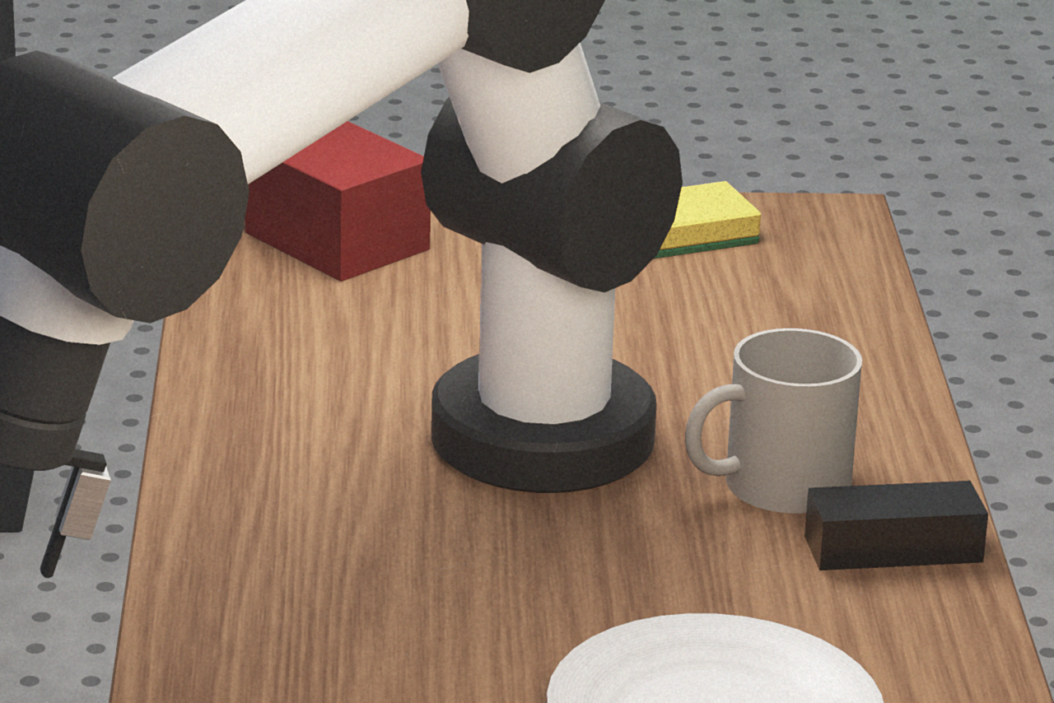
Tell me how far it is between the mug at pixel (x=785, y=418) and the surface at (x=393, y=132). Approx. 2.48 m.
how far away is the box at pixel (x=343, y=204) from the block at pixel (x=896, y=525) Approx. 0.51 m.
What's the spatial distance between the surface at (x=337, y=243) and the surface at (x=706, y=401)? Approx. 0.39 m.
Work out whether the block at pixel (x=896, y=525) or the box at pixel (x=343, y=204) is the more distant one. The box.
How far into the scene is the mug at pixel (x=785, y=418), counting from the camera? Approx. 1.96 m.
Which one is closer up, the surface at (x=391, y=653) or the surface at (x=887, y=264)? The surface at (x=391, y=653).
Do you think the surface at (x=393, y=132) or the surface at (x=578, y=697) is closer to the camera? The surface at (x=578, y=697).
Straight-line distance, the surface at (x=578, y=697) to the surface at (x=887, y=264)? Approx. 0.64 m.
